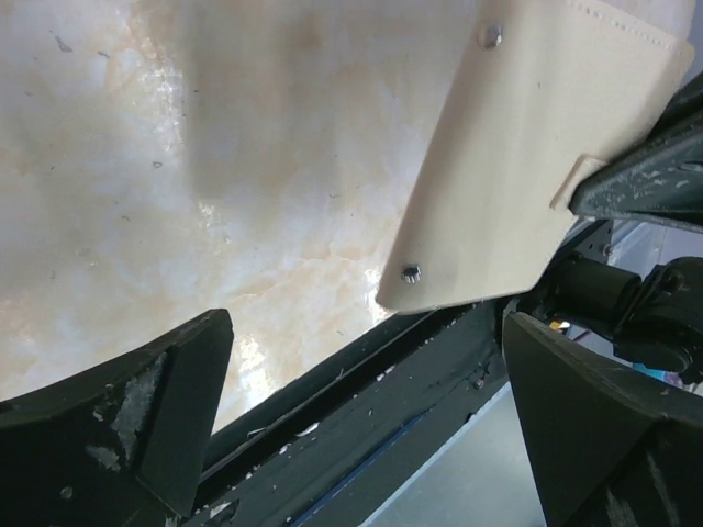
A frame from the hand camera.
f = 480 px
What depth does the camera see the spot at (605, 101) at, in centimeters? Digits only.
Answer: 14.7
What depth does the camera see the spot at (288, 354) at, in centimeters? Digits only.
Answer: 25.3
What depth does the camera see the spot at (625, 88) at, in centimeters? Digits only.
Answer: 14.7
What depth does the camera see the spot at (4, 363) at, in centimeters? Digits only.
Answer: 16.6
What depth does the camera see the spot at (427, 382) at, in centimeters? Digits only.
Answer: 35.2
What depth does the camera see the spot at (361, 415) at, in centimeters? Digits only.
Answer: 31.2
